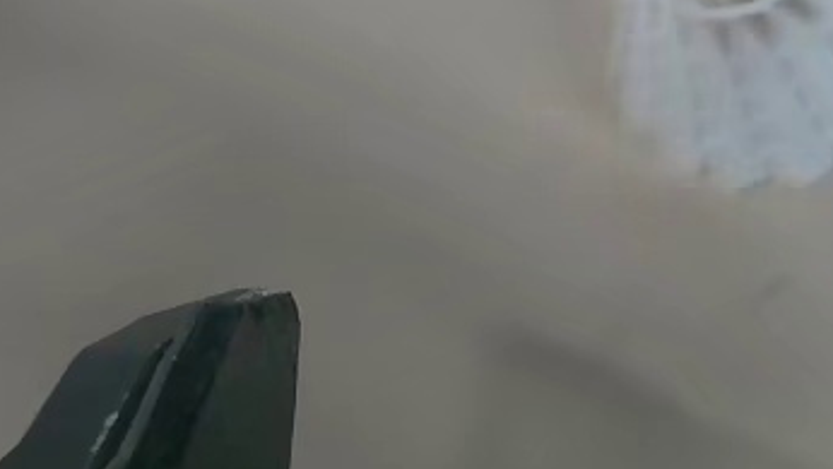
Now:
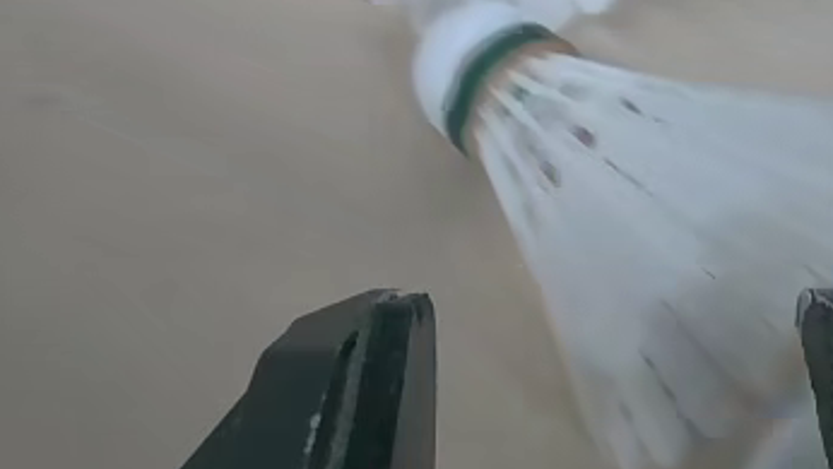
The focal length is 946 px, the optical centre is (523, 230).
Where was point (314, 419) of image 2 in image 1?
on the gripper
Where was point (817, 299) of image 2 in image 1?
on the gripper
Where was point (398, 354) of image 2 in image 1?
on the gripper
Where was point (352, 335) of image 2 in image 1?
on the gripper
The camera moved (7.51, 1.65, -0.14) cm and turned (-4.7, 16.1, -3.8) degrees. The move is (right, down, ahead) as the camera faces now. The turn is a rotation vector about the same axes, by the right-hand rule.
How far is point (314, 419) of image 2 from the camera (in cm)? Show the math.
Same point in image 1: it moves with the camera, so can't triangulate
Estimated depth ≈ 6.9 cm
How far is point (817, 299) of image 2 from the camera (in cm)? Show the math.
Same point in image 1: it moves with the camera, so can't triangulate
Estimated depth ≈ 10.0 cm
